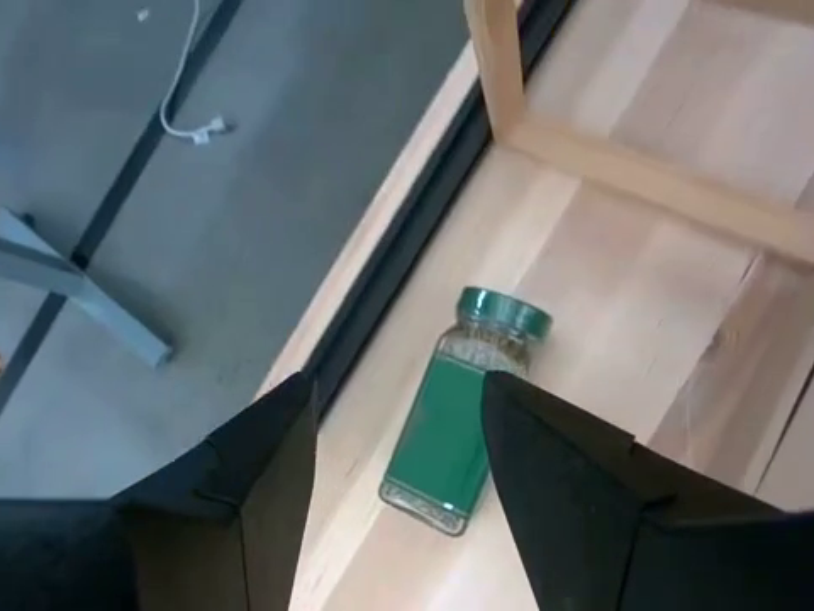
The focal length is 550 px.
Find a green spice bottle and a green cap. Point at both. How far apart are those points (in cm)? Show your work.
Green spice bottle: at (436, 472), depth ≈ 25.7 cm
Green cap: at (485, 304), depth ≈ 26.8 cm
Offset in the image plane ≈ 8.3 cm
Depth offset = 26.8 - 25.7 = 1.1 cm
Straight-line distance = √(offset in the image plane² + depth offset²) = √(8.3² + 1.1²) = 8.4 cm
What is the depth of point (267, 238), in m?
1.319
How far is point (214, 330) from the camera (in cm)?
129.8
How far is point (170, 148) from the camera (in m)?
1.488
